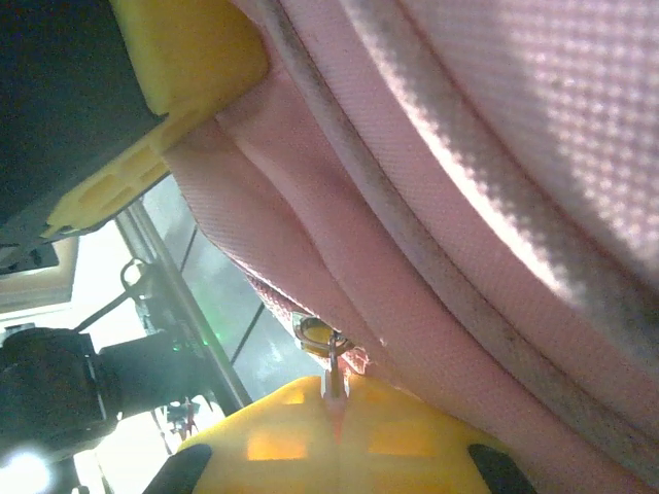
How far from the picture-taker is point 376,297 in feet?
0.251

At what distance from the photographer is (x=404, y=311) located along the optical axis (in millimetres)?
75

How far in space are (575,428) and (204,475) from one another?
0.200 ft

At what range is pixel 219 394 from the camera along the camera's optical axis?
1.075 ft

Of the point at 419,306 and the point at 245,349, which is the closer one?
the point at 419,306

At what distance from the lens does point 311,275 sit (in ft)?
0.277

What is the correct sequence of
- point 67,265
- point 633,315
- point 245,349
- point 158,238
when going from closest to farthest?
point 633,315, point 245,349, point 158,238, point 67,265

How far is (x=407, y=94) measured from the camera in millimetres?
64

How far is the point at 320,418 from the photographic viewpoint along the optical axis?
0.234ft

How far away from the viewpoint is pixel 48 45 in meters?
0.068

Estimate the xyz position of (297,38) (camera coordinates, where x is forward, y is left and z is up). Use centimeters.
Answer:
(7.8, 0.6, 4.1)

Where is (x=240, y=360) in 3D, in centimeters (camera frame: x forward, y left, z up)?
(31.0, 6.8, -8.4)

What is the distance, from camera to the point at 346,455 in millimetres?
60

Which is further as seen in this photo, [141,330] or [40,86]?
[141,330]

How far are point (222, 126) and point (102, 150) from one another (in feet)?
0.108

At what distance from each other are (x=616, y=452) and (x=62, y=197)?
0.108 m

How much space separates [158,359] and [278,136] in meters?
0.297
